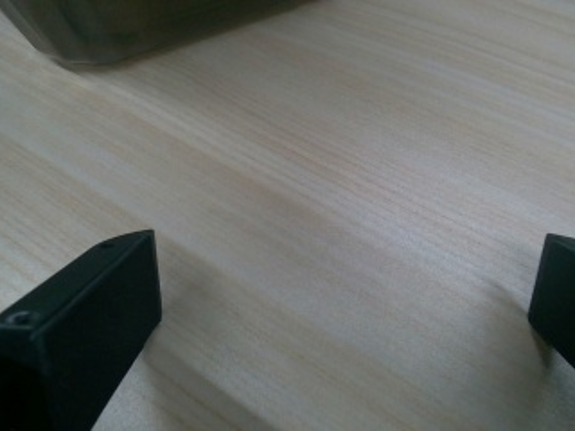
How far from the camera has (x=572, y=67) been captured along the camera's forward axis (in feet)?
0.435

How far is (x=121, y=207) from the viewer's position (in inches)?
4.48

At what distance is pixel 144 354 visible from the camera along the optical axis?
0.311 ft

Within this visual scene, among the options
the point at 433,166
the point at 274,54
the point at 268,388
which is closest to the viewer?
the point at 268,388

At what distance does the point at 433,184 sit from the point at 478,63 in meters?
0.055

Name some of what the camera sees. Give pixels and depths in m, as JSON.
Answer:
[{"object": "grey storage box", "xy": [130, 27], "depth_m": 0.134}]

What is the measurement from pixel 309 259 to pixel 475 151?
0.062 meters

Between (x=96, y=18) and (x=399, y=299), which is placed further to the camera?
(x=96, y=18)

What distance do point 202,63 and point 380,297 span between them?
10.0 cm

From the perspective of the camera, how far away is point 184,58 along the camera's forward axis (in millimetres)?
141

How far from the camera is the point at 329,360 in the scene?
3.63 inches

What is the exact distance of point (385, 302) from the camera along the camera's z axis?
9.8 cm

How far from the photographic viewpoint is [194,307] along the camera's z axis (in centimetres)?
9.9

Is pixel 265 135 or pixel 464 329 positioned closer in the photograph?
pixel 464 329

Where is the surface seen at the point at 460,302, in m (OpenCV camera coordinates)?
(0.044, 0.022, 0.097)

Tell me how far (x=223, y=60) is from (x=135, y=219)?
0.217 ft

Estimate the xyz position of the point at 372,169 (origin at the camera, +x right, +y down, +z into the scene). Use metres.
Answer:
(0.026, -0.014, 0.116)

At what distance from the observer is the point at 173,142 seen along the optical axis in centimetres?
12.4
